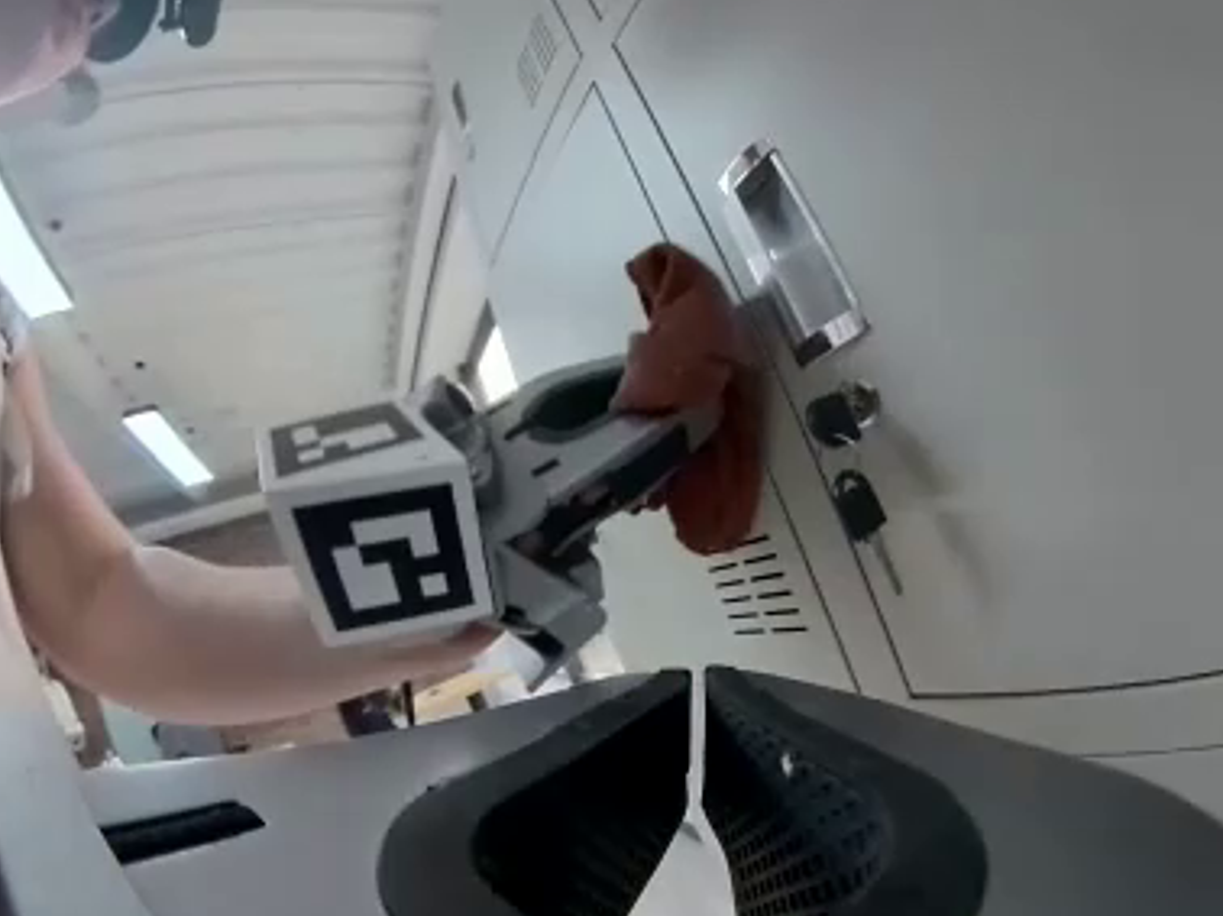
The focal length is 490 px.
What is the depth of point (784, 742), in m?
0.075
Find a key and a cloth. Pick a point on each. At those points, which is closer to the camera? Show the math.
Key: at (855, 500), depth ≈ 17.4 cm
Cloth: at (690, 357), depth ≈ 20.0 cm
Compare the depths: 17.4 < 20.0
Closer to the camera: key
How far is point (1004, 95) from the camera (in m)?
0.128
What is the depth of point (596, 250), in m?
0.331
